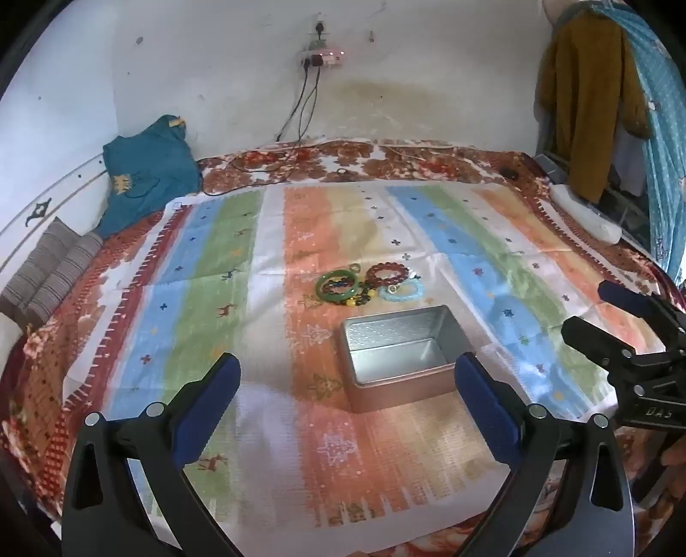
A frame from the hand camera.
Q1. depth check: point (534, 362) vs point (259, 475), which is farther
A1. point (534, 362)

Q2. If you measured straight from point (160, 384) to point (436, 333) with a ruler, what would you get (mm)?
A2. 379

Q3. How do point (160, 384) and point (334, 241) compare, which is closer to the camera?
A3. point (160, 384)

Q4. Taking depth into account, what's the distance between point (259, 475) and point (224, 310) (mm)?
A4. 254

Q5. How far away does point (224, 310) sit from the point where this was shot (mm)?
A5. 377

